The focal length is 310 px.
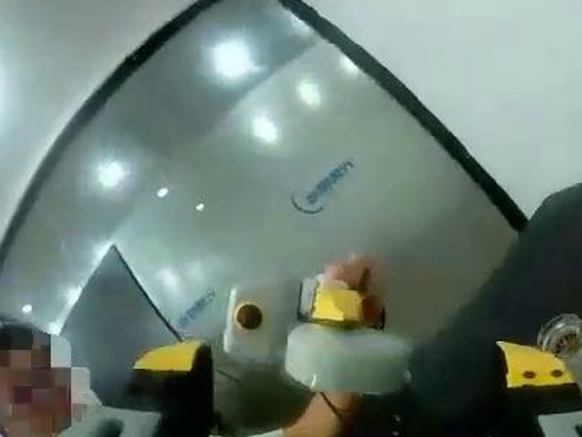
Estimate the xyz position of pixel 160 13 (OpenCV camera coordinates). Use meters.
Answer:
(-0.678, -0.929, 1.114)

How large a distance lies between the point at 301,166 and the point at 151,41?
972 millimetres

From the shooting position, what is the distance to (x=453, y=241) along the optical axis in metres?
0.969

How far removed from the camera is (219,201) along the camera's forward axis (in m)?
1.074

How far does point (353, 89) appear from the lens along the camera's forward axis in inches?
41.37

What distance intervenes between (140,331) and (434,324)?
0.954m

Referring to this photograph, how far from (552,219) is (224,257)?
103.6 cm

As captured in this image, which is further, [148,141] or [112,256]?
[148,141]

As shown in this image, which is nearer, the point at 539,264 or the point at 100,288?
the point at 539,264

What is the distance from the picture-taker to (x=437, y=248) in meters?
0.975

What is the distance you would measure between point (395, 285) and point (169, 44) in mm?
1404

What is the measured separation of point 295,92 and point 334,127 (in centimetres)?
20.6

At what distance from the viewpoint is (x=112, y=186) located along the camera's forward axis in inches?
45.02

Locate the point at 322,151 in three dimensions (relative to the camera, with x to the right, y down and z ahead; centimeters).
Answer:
(10.8, -23.3, 104.4)

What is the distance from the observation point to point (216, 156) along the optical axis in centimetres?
109.1

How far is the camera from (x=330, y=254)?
1015 mm

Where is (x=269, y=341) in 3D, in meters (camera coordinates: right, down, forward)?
(-0.022, 0.105, 0.248)

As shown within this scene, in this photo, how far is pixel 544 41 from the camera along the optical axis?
386 millimetres

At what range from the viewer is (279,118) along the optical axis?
107.4 centimetres

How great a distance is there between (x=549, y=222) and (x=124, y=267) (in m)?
1.147

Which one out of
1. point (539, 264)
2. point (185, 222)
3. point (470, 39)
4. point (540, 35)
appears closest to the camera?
point (540, 35)

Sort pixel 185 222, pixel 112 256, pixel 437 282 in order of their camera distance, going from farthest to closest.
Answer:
pixel 185 222 > pixel 437 282 > pixel 112 256
